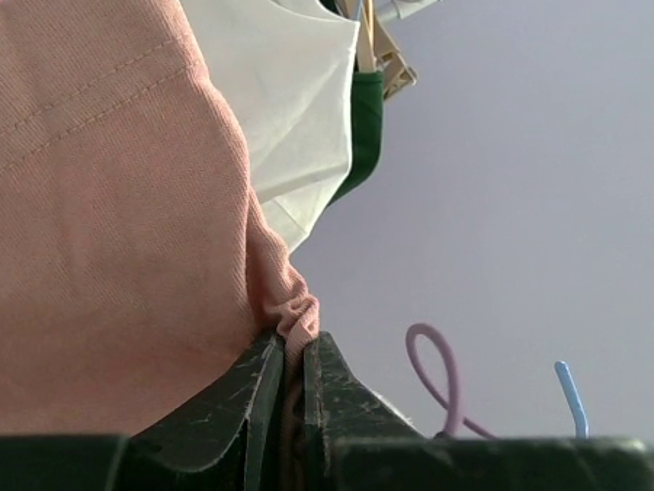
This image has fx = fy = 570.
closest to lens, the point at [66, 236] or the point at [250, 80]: point at [66, 236]
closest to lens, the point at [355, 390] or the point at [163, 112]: point at [355, 390]
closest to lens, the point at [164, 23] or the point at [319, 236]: point at [164, 23]
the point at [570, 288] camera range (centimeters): 76.2
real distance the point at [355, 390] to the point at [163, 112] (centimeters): 7.4
